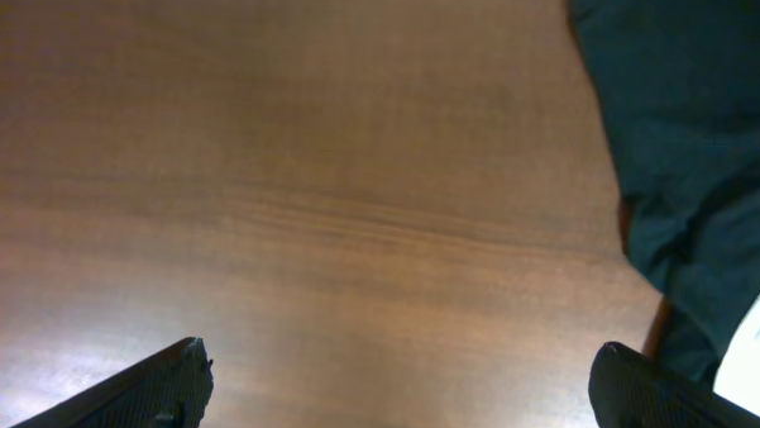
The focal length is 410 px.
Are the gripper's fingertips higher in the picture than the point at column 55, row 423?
Yes.

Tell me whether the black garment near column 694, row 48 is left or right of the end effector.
Right, no doubt.

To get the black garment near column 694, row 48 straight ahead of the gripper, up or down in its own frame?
Move the gripper up.

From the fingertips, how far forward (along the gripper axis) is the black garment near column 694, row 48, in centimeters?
Still 34.3 centimeters.

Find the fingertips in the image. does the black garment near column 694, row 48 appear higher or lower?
In the image, the black garment near column 694, row 48 appears higher than the fingertips.

